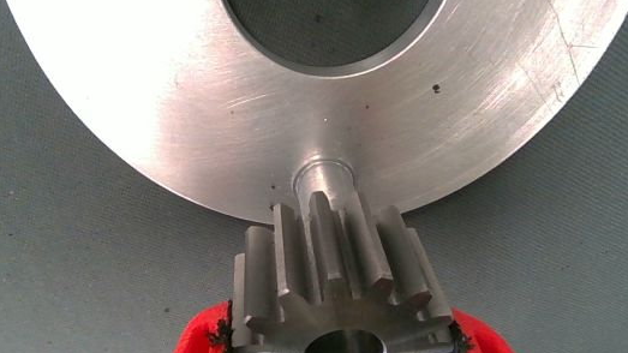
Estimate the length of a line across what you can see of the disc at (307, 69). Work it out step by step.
Actual span: about 12.9 cm
Edges: (42, 69), (591, 69)
Span in pixels = 591 - 42 = 549 px
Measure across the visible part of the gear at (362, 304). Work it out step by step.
Actual span: about 3.8 cm
Edges: (233, 304), (447, 304)
Span in pixels = 447 - 233 = 214 px
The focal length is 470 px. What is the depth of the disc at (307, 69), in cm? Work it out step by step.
Depth = focal length * actual span / span in pixels = 470 * 12.9 / 549 = 11.0 cm
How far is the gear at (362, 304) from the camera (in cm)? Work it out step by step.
Depth = focal length * actual span / span in pixels = 470 * 3.8 / 214 = 8.3 cm
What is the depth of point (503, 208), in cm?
14.2
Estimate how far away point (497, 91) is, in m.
0.11
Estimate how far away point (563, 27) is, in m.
0.11
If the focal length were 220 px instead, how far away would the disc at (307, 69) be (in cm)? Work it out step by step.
Depth = focal length * actual span / span in pixels = 220 * 12.9 / 549 = 5.2 cm
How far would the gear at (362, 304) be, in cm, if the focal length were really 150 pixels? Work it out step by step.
Depth = focal length * actual span / span in pixels = 150 * 3.8 / 214 = 2.7 cm
